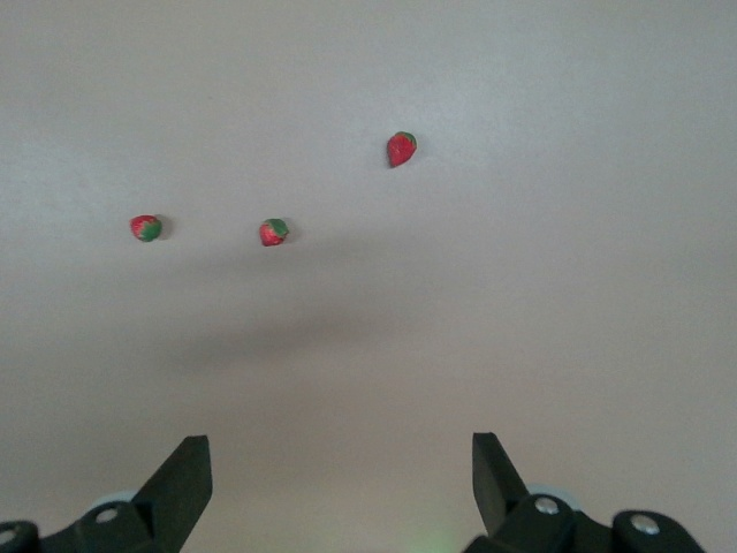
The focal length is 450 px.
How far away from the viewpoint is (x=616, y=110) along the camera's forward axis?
0.509m

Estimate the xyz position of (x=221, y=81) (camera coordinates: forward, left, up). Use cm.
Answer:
(50.6, 17.1, 22.5)

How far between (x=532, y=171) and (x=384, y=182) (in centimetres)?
17.7

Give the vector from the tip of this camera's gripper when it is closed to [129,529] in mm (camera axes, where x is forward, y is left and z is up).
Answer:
(-64, 44, 3)

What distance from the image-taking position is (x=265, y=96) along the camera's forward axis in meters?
0.510

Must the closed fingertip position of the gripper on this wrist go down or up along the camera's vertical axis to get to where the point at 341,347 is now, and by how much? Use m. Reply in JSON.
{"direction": "down", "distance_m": 0.030}

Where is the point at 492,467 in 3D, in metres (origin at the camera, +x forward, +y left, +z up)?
(0.124, -0.034, -0.053)

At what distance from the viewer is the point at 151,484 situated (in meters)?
0.118

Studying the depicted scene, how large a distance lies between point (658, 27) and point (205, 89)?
51.2cm

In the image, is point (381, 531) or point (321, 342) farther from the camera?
point (381, 531)

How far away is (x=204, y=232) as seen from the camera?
546 mm

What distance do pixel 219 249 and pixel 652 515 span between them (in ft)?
1.726

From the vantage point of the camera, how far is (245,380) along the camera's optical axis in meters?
0.590

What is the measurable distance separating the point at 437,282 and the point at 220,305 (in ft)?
0.906

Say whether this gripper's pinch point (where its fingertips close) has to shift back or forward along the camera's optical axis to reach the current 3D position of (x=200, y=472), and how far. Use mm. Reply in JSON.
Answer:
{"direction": "back", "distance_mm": 21}

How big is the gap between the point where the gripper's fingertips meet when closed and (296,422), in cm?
46.9

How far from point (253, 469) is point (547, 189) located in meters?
0.537

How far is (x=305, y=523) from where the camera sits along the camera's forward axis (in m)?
0.642

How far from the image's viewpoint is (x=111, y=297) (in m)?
0.565

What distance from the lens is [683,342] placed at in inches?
22.59

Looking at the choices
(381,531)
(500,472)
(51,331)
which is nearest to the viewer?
(500,472)

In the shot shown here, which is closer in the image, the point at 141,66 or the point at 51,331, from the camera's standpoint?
the point at 141,66

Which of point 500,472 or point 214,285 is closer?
point 500,472

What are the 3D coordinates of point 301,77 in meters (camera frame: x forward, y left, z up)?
(0.505, 0.080, 0.228)

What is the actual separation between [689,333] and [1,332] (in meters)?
0.892

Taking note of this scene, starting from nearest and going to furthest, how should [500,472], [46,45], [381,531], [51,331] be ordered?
[500,472]
[46,45]
[51,331]
[381,531]

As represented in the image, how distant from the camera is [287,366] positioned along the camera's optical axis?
0.586m
